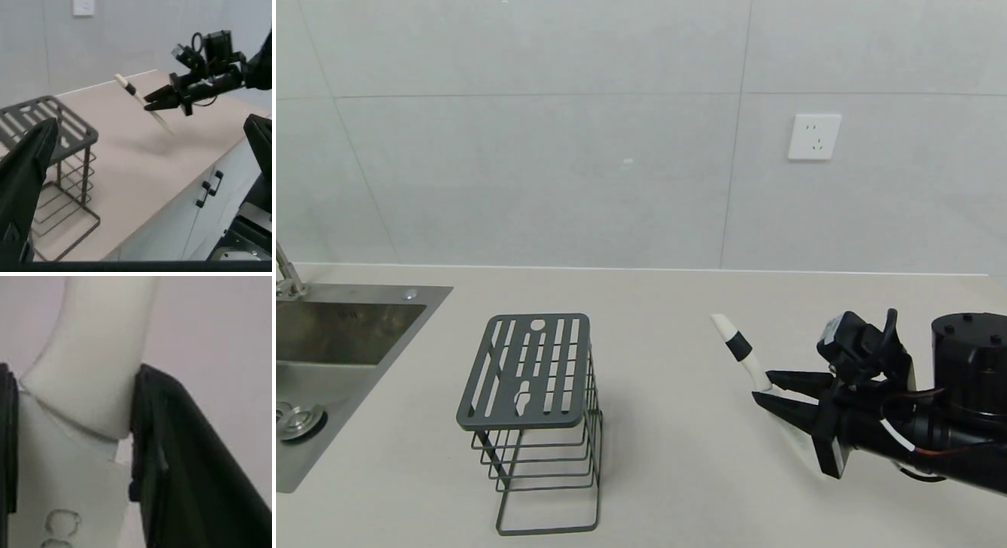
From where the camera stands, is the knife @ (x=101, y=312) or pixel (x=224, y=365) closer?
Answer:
the knife @ (x=101, y=312)
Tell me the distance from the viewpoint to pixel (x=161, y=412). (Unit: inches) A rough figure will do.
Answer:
4 inches
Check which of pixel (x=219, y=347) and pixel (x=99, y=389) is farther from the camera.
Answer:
pixel (x=219, y=347)
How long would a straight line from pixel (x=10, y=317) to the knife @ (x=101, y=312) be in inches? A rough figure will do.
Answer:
9 inches
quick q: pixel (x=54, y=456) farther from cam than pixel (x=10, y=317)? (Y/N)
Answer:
N
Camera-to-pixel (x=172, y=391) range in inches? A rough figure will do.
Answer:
4 inches
